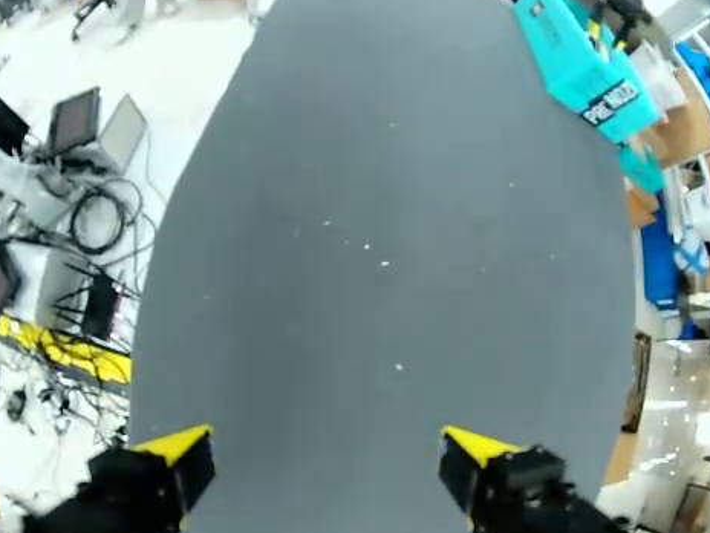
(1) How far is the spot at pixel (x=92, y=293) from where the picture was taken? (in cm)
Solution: 77.4 centimetres
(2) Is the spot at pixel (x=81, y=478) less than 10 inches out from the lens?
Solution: no
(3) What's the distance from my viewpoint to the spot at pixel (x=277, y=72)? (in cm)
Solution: 32.9 centimetres
